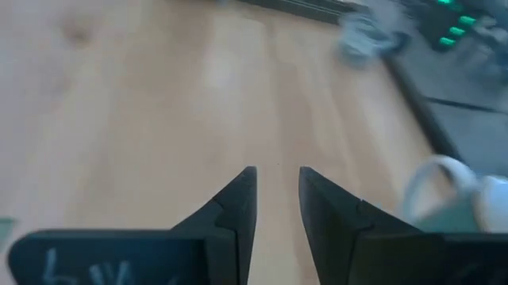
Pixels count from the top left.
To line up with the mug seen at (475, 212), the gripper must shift right.
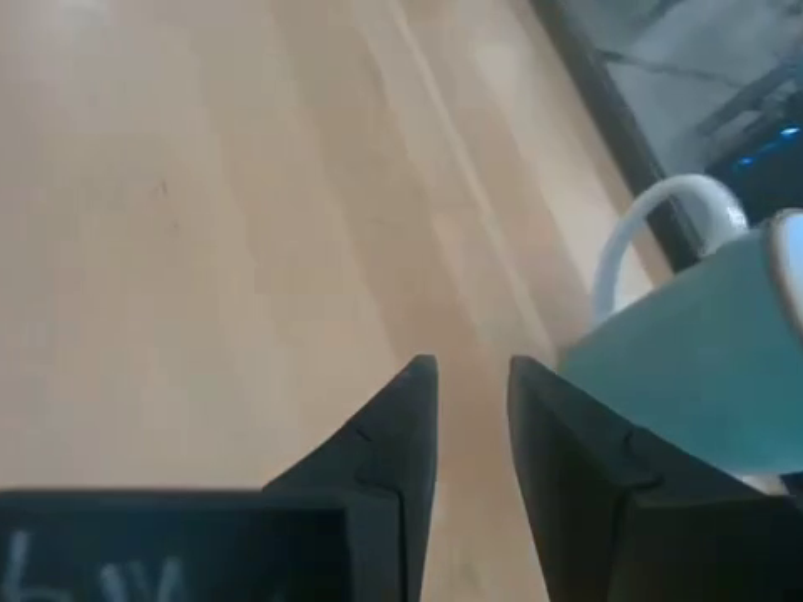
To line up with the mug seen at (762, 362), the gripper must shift right.
